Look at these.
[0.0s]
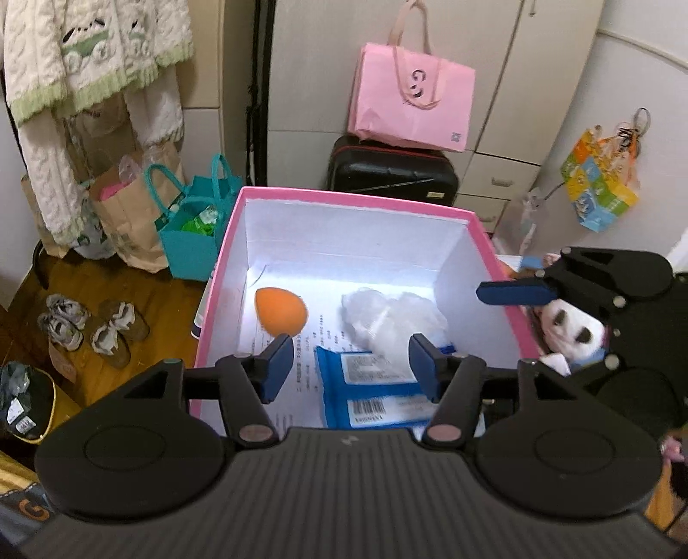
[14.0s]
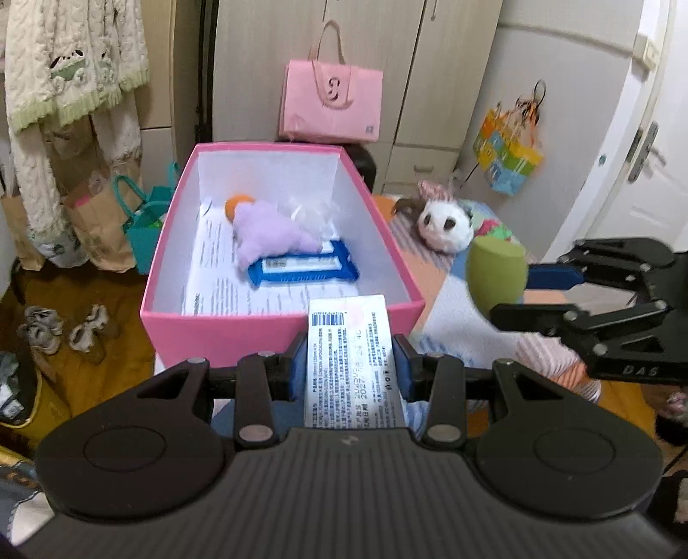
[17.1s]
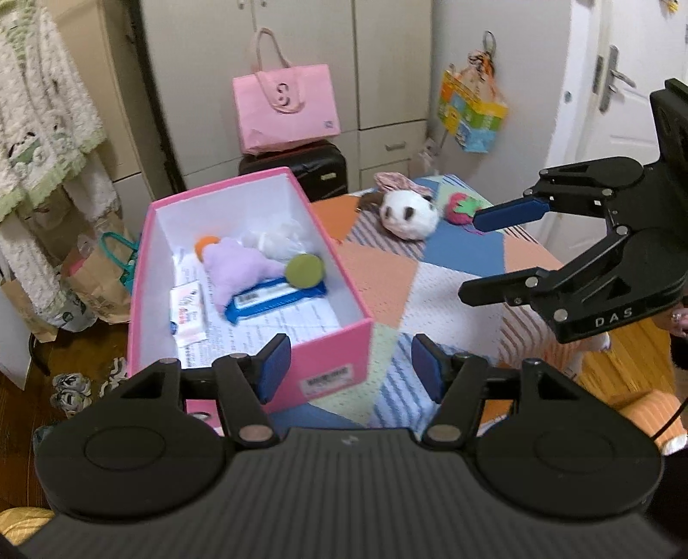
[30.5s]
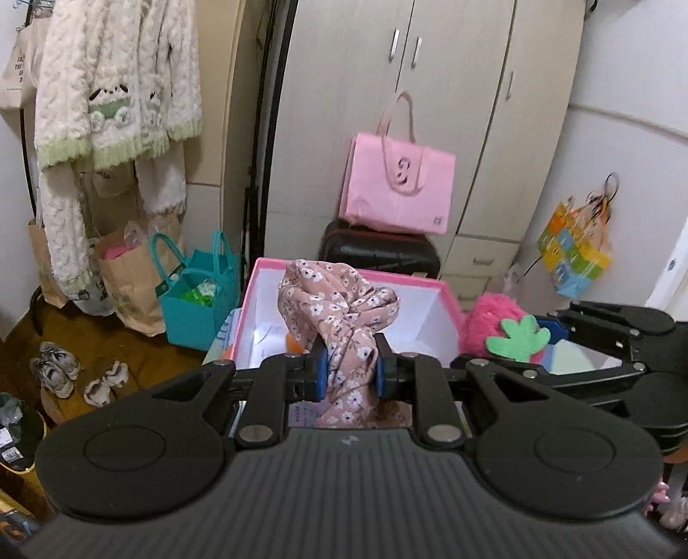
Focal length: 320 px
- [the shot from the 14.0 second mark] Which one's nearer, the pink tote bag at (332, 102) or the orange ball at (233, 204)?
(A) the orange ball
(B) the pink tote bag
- A
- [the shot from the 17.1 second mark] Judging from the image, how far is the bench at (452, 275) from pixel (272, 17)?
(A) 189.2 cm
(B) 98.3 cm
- B
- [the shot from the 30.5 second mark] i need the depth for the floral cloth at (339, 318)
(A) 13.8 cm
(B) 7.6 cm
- A
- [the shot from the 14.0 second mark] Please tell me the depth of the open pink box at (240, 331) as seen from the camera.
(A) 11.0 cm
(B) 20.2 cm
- B
